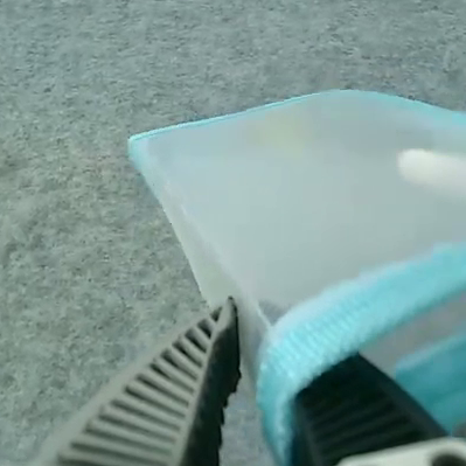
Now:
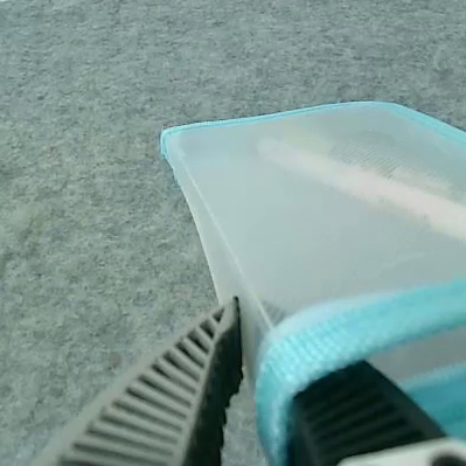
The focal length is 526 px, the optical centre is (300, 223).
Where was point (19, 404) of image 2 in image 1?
[21, 394]
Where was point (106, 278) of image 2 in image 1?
[111, 271]
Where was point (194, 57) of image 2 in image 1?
[202, 53]
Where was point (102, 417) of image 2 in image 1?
on the gripper
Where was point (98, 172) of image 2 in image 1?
[104, 165]
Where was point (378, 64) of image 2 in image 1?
[387, 64]
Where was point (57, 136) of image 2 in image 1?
[64, 128]
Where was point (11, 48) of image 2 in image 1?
[18, 40]
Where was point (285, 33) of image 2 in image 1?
[294, 30]
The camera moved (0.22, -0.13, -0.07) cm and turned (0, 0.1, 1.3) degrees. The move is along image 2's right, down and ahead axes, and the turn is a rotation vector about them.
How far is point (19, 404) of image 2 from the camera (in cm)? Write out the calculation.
Same point in image 1: (21, 394)
Lens distortion: small
With the camera's turn undone = (21, 394) rotated by (0, -0.1, -1.3) degrees = (24, 400)
Disparity in x = 24 − 19 = 5 px, too small to triangulate
Depth ≈ 19.8 cm
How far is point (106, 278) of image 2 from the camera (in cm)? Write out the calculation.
Same point in image 1: (111, 271)
Lens distortion: small
With the camera's turn undone = (111, 271) rotated by (0, -0.1, -1.3) degrees = (111, 275)
Disparity in x = 111 − 106 = 5 px, too small to triangulate
Depth ≈ 23.4 cm
